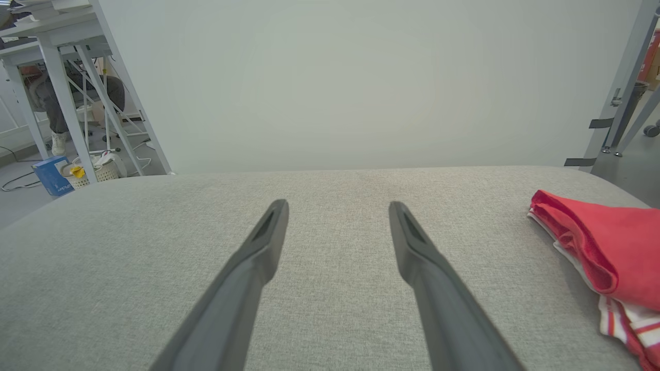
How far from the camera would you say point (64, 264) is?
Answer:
30 cm.
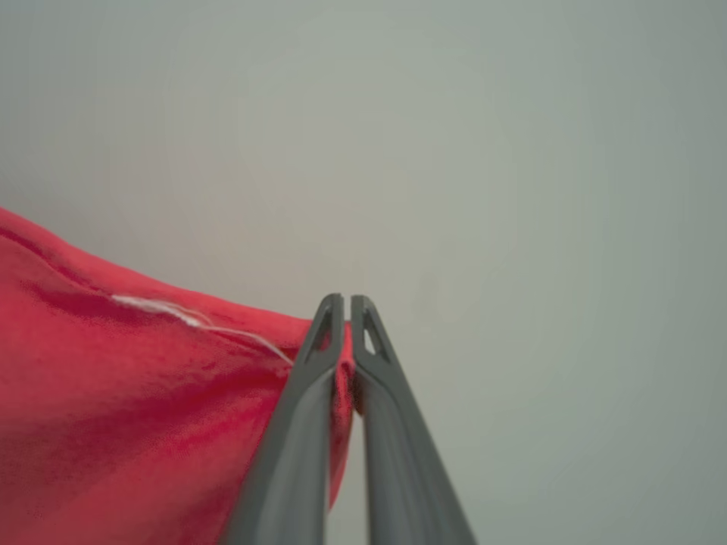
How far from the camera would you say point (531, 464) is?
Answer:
41 cm.
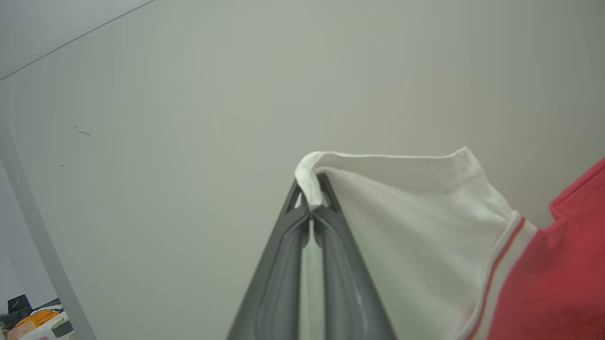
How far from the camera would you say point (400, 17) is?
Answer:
37 cm.
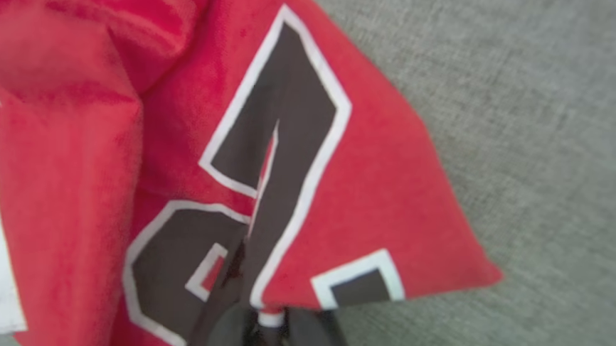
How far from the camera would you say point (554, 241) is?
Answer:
8 cm.
